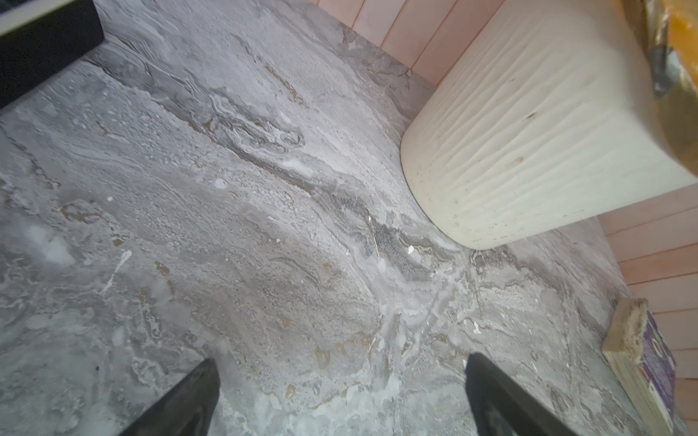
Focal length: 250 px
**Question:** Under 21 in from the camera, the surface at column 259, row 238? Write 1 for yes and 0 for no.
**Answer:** 1

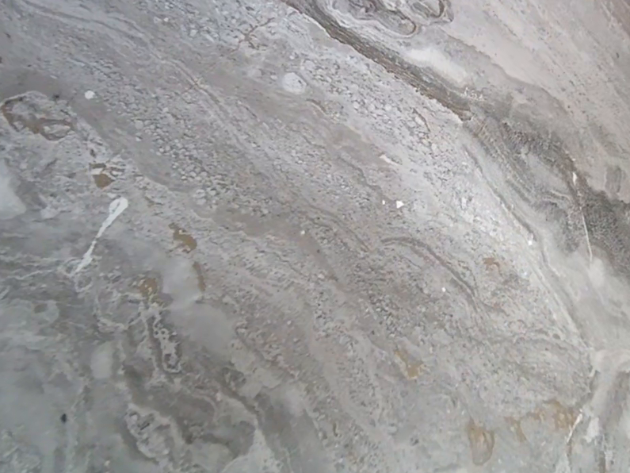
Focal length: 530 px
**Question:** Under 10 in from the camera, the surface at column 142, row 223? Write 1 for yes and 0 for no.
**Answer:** 1

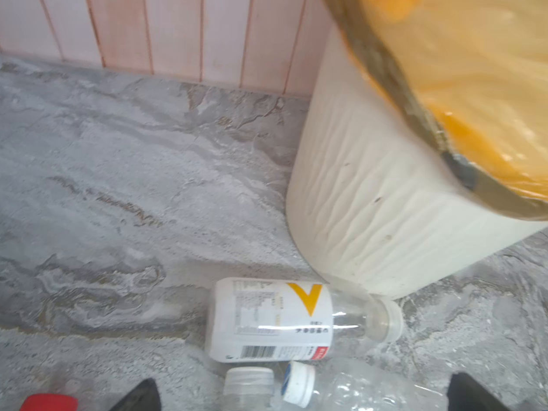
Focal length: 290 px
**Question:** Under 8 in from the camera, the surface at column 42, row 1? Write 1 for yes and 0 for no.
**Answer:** 0

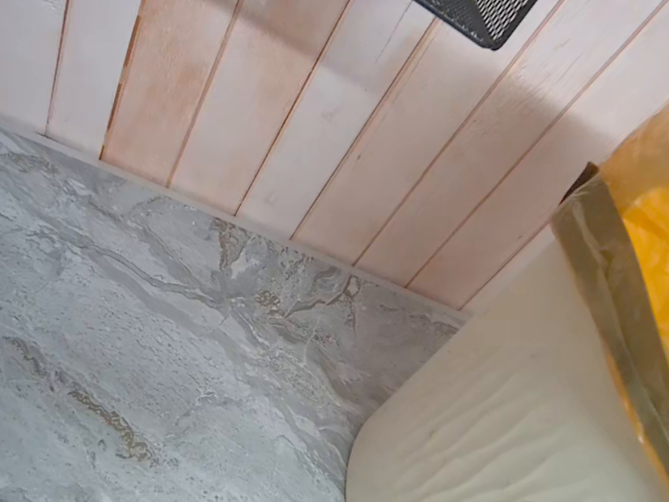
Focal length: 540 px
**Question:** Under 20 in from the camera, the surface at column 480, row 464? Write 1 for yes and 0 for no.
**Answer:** 1

